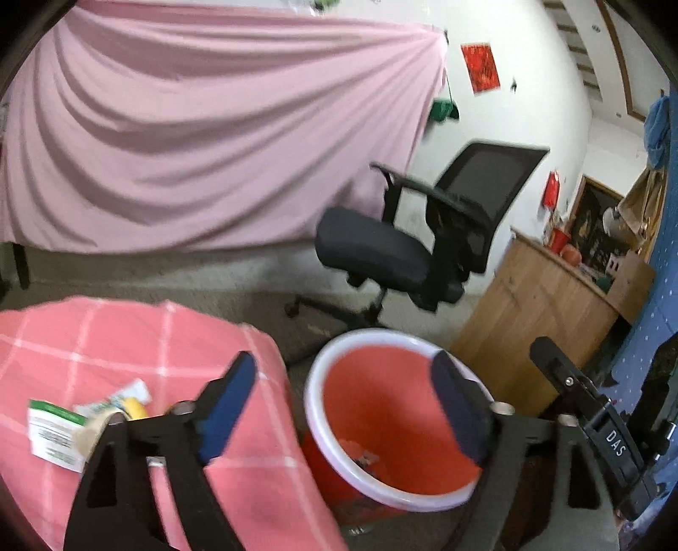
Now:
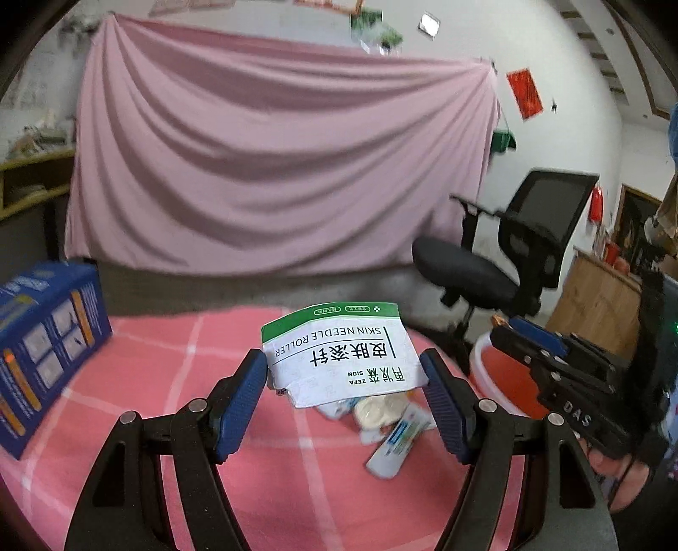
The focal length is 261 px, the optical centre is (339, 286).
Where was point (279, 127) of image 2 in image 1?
[185, 95]
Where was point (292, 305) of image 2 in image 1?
[201, 281]
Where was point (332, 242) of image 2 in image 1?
[235, 214]
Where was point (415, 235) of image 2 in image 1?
[329, 206]
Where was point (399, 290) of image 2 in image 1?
[316, 265]
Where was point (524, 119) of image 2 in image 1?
[475, 93]
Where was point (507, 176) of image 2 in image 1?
[447, 149]
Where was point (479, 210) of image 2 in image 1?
[403, 181]
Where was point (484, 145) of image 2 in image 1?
[420, 113]
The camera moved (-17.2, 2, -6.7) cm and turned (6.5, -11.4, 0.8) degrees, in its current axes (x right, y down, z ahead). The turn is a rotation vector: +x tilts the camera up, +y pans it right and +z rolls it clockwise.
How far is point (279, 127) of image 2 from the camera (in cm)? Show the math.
Same point in image 1: (185, 95)
Lens distortion: too large to triangulate
Depth ~ 78.3 cm
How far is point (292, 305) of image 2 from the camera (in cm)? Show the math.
Same point in image 1: (201, 281)
Lens distortion: too large to triangulate
Depth ~ 118.9 cm
